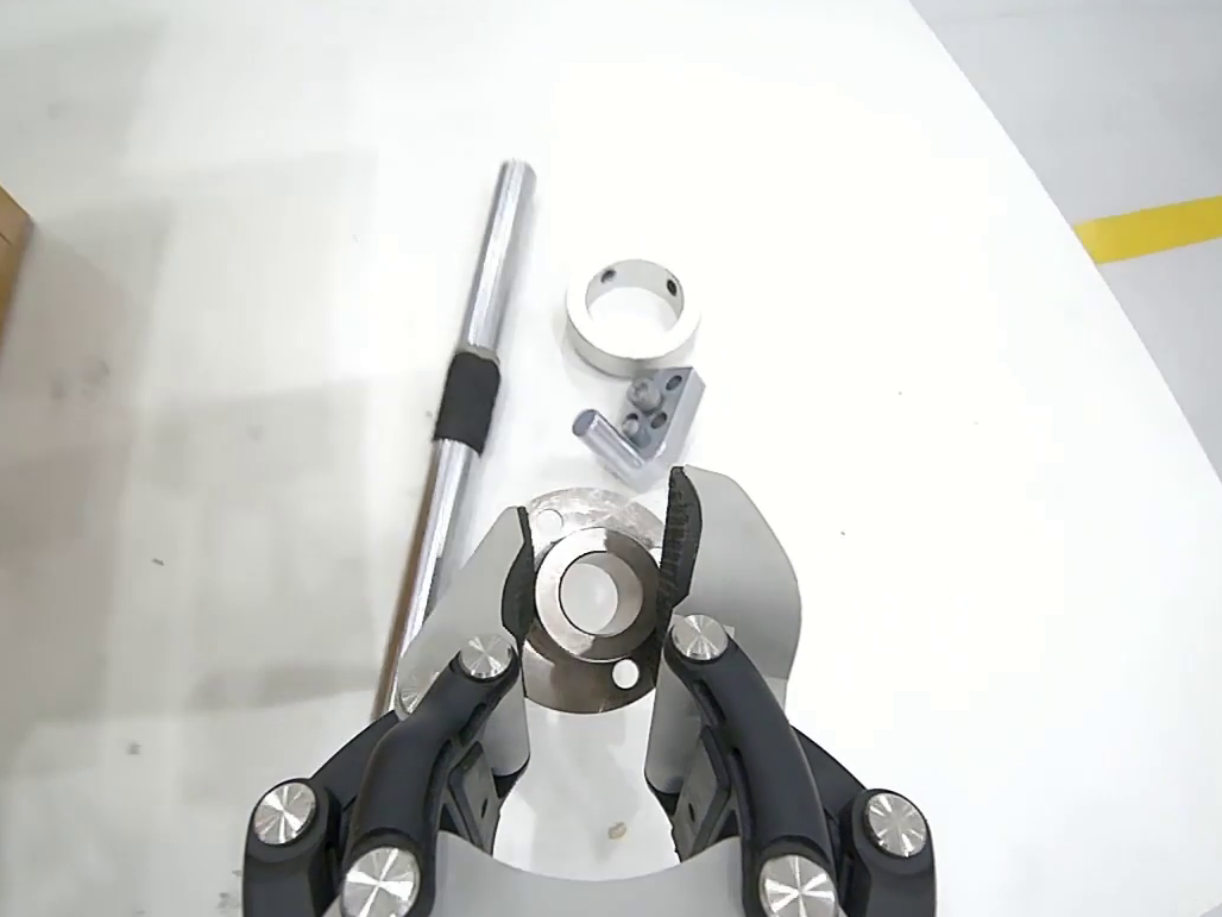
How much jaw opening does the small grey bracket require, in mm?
27

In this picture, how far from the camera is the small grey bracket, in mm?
187

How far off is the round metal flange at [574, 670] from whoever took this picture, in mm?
114

